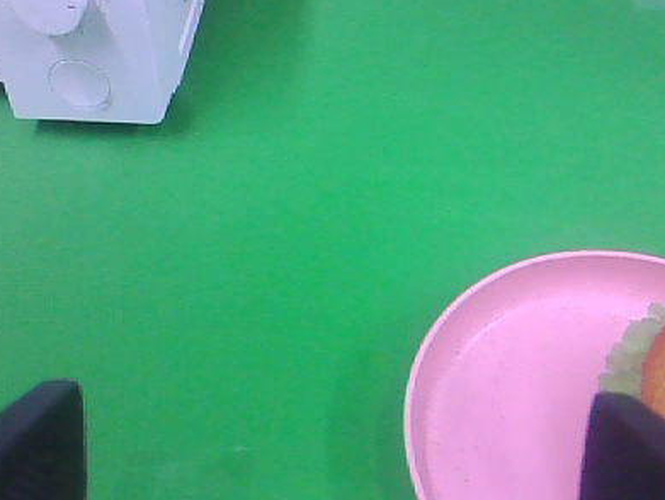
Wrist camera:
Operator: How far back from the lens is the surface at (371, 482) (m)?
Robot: 0.380 m
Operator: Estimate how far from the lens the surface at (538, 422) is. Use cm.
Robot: 39.7 cm
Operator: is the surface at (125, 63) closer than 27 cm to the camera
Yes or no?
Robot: no
